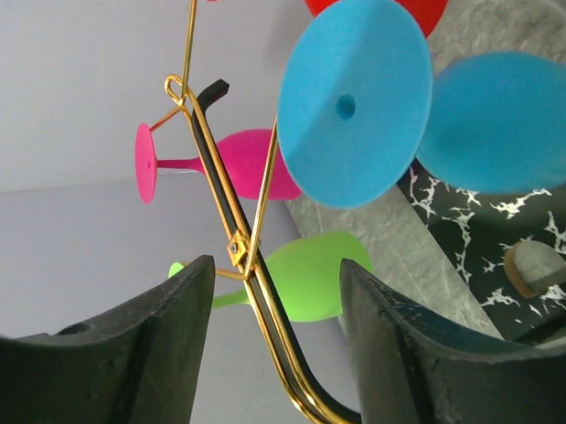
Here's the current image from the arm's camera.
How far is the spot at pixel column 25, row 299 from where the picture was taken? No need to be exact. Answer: Estimated at 48 cm.
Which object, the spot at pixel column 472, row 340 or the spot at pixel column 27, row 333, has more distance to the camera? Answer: The spot at pixel column 27, row 333 is further.
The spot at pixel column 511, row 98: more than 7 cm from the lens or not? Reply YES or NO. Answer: YES
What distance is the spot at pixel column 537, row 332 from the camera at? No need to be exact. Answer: 27 cm, roughly.
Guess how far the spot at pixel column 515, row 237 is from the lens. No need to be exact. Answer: That's 33 cm.
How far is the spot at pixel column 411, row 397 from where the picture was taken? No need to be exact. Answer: 6 cm, roughly.
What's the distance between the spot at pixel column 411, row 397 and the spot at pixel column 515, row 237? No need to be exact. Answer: They're about 33 cm apart.
